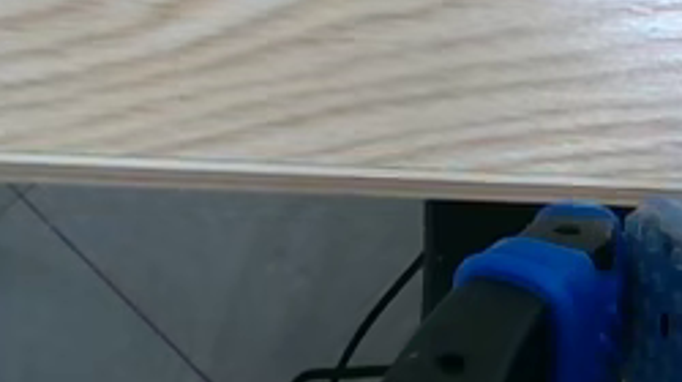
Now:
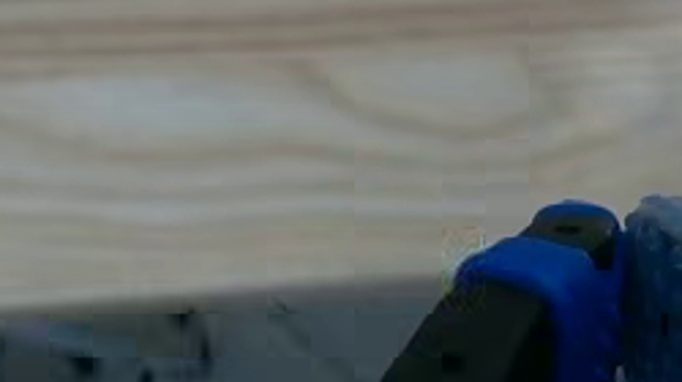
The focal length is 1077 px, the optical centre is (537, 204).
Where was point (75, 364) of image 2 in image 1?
out of view
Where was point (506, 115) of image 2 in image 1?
out of view
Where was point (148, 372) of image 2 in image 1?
out of view
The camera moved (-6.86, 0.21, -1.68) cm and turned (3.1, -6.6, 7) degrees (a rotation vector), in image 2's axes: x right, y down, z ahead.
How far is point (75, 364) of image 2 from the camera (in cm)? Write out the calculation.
Same point in image 1: out of view, so can't triangulate
Depth ≈ 86.6 cm
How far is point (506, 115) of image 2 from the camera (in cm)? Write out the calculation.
Same point in image 1: out of view, so can't triangulate
Depth ≈ 17.0 cm
